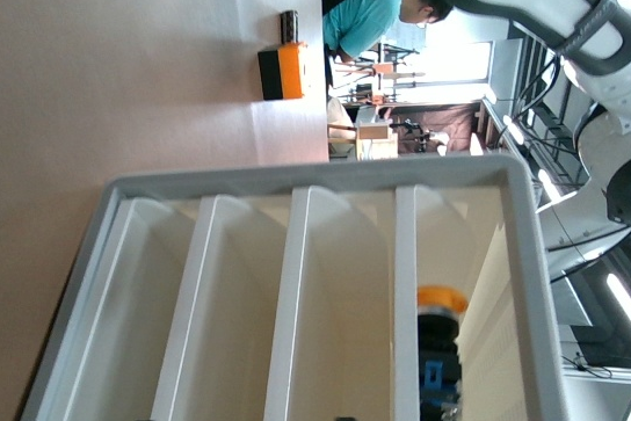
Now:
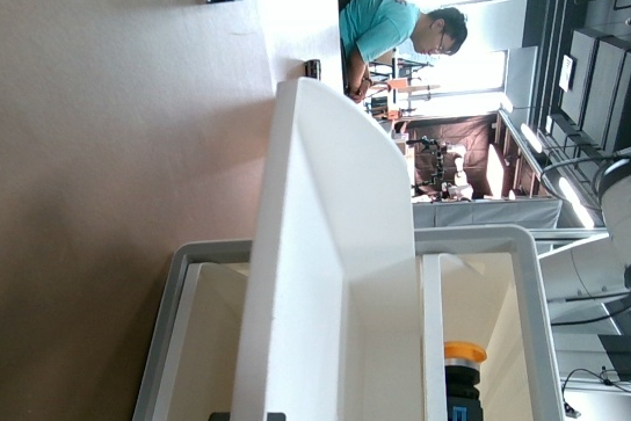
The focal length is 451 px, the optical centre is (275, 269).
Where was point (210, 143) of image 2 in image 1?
[157, 69]
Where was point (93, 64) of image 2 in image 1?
out of view
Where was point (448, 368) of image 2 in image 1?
[421, 317]
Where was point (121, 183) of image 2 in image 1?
[24, 84]
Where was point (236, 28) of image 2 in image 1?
out of view
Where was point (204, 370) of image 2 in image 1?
[137, 326]
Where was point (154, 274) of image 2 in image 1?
[74, 209]
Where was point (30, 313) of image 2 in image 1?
out of view
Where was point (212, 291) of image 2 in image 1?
[150, 235]
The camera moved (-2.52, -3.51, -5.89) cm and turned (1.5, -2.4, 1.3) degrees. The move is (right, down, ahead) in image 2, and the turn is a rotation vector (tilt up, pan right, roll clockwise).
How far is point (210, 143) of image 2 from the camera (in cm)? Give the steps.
Same point in image 1: (157, 69)
Lens distortion: small
Corrected for the turn = (157, 69) rotated by (-1.5, 2.4, -1.3) degrees = (174, 87)
Disparity in y = 87 - 143 = -56 px
Pixels from centre = 87 - 269 = -182 px
Depth = (focal length * move down - pixels from centre * move ahead) / disparity = (451 * (-3.51) - (-182) * (-5.89)) / (-56) = (-1583.01 - 1071.98) / (-56) = -2654.99 / (-56) = 47.4 cm
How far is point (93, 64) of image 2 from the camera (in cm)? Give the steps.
Same point in image 1: out of view, so can't triangulate
Estimated depth ~ 29.8 cm
